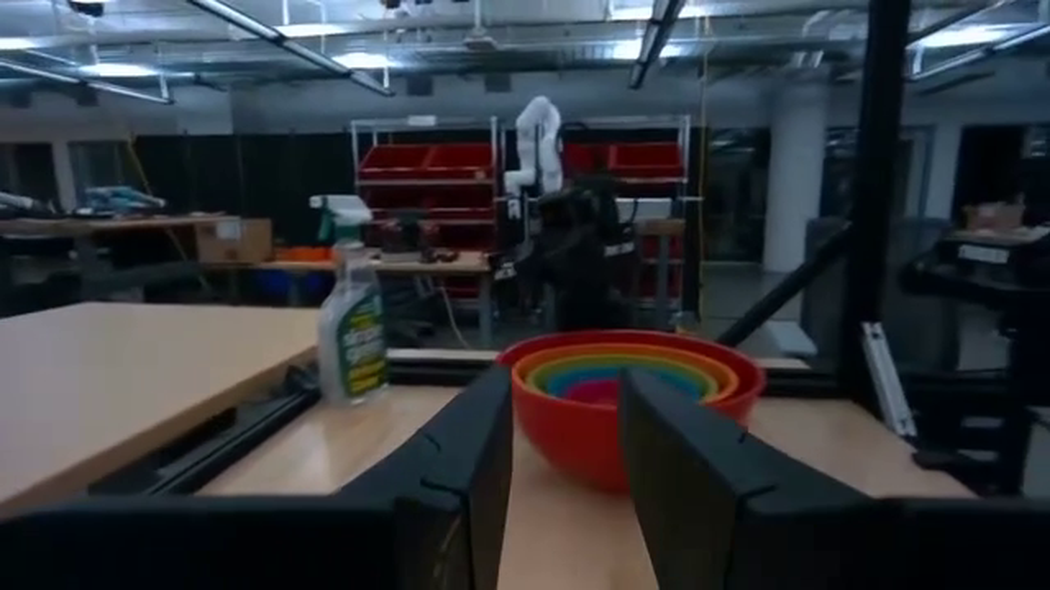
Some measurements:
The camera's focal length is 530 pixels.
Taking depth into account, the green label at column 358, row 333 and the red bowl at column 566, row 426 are 0.37m apart.
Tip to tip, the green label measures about 0.12m.
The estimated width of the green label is 0.06m.
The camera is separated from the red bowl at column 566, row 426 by 0.45m.
